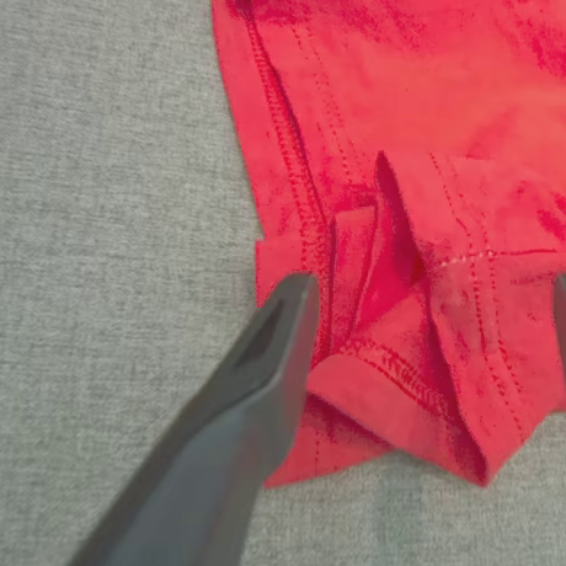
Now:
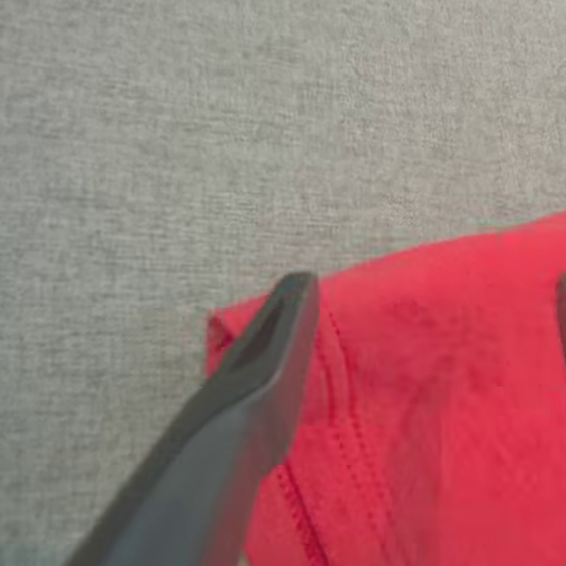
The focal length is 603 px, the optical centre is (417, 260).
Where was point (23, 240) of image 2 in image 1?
[169, 199]
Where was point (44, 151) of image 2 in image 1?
[186, 136]
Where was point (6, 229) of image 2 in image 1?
[157, 190]
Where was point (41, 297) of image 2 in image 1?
[181, 241]
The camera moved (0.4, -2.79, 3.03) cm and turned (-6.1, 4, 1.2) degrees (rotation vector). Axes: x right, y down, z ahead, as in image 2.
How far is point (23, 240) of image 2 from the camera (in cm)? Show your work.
Same point in image 1: (169, 199)
Lens distortion: too large to triangulate
Estimated depth ≈ 12.5 cm
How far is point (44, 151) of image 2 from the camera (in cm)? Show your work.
Same point in image 1: (186, 136)
Lens distortion: too large to triangulate
Estimated depth ≈ 13.3 cm
